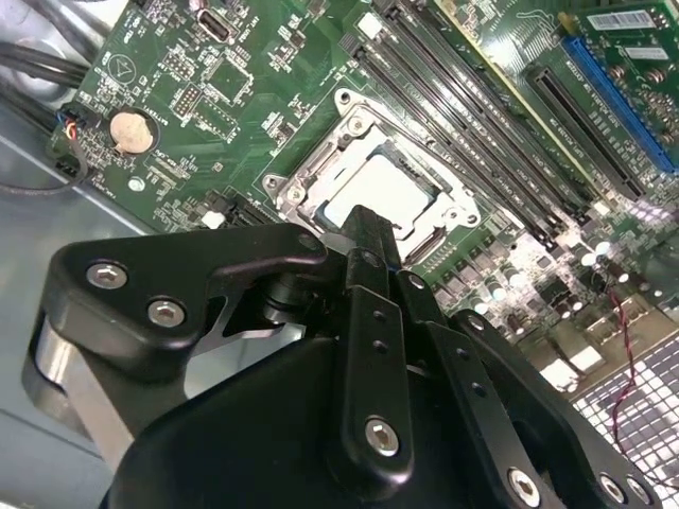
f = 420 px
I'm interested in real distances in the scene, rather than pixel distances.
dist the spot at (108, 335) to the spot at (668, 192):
27.5 cm
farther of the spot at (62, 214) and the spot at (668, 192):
the spot at (668, 192)
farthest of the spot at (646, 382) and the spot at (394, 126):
the spot at (646, 382)
